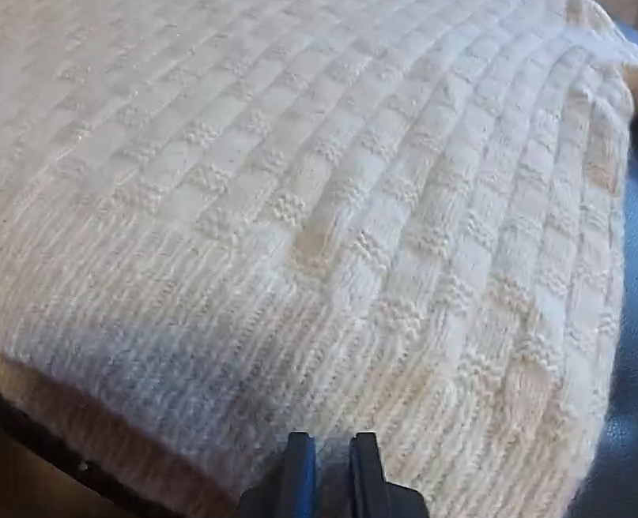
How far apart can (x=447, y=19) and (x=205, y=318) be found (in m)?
0.233

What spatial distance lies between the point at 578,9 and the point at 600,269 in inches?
10.06

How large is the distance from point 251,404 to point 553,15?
1.113 feet

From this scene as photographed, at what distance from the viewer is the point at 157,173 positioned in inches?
6.64

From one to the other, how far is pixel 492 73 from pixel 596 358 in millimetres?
156

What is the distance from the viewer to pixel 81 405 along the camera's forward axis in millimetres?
126

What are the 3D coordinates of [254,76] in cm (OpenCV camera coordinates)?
(-2.8, -8.2, 20.5)

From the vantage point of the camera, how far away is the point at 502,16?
0.281 meters

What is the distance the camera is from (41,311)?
0.135m

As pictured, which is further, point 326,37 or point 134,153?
point 326,37

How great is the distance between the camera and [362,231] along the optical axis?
6.38 inches

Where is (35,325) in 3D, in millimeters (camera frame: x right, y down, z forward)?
(-88, 18, 133)

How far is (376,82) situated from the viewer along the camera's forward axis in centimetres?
21.1

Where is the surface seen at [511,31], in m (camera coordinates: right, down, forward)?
(0.120, -0.149, 0.270)

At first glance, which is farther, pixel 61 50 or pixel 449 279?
pixel 61 50

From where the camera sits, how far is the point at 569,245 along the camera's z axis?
0.174 metres

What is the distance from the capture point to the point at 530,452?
126mm

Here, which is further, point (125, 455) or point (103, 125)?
point (103, 125)

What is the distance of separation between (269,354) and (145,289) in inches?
1.73

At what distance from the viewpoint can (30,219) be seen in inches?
6.02

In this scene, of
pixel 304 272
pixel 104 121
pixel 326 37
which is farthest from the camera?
pixel 326 37

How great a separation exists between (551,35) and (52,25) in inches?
12.16

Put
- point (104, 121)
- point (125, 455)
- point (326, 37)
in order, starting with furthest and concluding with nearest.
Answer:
1. point (326, 37)
2. point (104, 121)
3. point (125, 455)
